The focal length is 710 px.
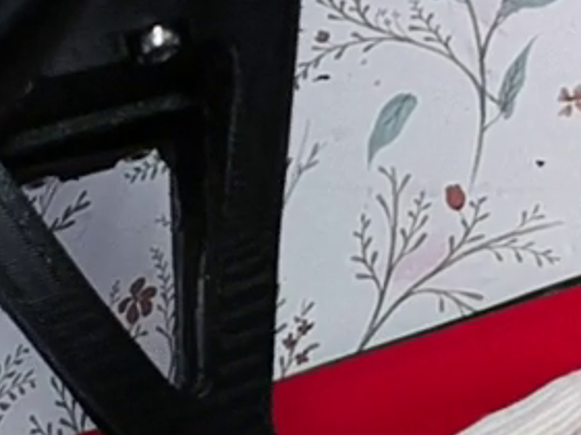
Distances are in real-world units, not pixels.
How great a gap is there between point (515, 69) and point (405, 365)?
0.11 m

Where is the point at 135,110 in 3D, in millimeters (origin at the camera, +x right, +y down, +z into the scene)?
(-23, -16, 105)

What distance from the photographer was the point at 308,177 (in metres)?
0.21

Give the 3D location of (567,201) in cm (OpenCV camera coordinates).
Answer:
(7.2, -0.4, 17.4)

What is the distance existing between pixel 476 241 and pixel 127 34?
0.12 meters

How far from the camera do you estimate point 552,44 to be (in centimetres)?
20.1

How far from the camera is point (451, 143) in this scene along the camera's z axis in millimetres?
198

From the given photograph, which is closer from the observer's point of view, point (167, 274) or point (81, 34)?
point (81, 34)

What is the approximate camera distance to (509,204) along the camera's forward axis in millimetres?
181

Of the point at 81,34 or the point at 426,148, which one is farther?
the point at 426,148

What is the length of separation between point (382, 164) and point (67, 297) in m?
0.13

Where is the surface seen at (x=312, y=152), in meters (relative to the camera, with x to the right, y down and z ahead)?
(0.007, -0.020, 0.217)

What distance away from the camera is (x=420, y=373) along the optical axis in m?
0.13

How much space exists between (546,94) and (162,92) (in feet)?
0.43

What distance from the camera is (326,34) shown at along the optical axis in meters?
0.24

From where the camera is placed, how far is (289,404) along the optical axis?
13.4cm

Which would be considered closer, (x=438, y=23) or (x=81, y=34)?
(x=81, y=34)

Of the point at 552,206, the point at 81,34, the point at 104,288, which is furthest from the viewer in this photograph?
the point at 104,288

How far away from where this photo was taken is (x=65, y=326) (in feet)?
0.30

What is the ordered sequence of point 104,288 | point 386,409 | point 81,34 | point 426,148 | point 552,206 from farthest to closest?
point 104,288, point 426,148, point 552,206, point 386,409, point 81,34

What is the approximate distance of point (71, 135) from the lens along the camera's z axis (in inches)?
4.10

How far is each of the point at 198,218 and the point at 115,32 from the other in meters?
0.03

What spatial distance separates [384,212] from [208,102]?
0.322 ft
